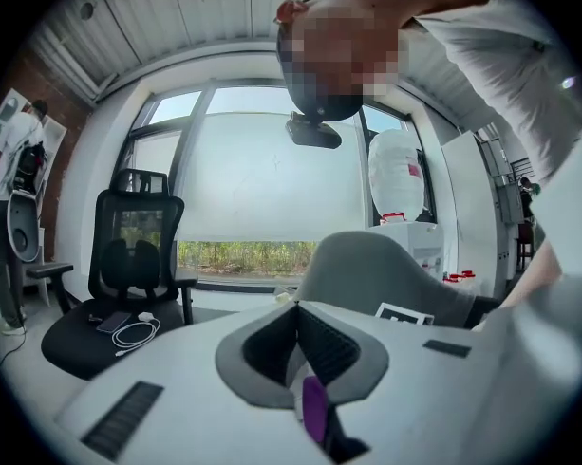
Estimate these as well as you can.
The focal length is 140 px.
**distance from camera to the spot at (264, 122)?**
114.3 cm.

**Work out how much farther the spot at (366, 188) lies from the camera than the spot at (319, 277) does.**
85.7 cm.

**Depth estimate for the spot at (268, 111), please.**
115.7 cm.

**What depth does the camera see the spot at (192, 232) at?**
102.0 cm.

